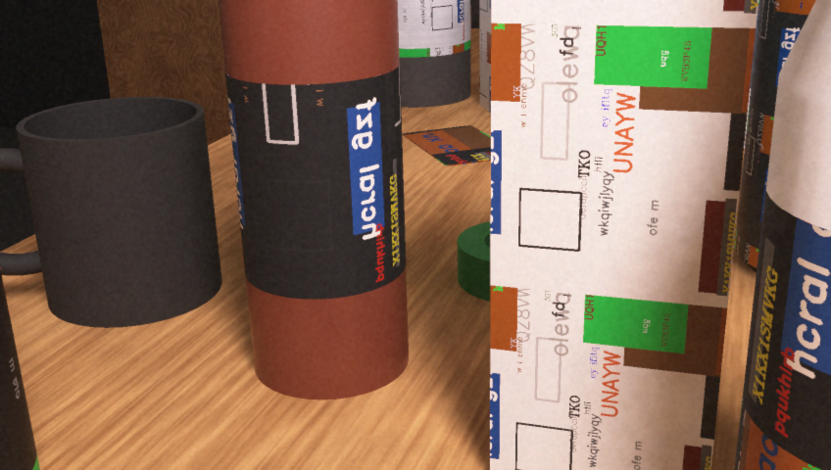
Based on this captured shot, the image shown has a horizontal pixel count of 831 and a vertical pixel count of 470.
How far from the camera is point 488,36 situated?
2.354 feet

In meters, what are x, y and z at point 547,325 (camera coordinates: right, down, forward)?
(0.038, 0.026, 0.274)

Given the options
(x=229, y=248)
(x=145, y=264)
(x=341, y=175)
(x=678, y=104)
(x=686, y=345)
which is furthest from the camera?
(x=229, y=248)

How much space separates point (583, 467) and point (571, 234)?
2.94 inches

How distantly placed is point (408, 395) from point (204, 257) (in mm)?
126

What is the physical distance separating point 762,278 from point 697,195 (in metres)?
0.055

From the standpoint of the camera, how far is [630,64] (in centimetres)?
24.1

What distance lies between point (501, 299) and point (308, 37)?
102 mm

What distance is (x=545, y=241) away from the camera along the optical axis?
0.265 metres

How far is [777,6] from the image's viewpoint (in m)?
0.393

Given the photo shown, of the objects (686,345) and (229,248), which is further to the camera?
(229,248)

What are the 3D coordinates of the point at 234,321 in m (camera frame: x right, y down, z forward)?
(-0.077, 0.037, 0.407)

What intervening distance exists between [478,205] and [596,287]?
10.84 inches

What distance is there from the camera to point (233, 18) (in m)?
0.306

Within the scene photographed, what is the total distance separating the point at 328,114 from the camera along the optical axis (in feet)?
1.010

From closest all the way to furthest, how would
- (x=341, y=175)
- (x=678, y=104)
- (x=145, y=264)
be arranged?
(x=678, y=104) → (x=341, y=175) → (x=145, y=264)

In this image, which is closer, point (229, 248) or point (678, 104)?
point (678, 104)

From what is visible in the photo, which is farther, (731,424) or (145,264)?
(145,264)

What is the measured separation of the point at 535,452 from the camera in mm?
290

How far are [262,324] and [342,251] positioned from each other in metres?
0.045

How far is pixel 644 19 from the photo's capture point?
0.236m

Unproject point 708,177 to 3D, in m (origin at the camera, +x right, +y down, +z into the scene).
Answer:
(0.075, -0.015, 0.246)

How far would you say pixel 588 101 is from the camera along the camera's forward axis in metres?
0.247
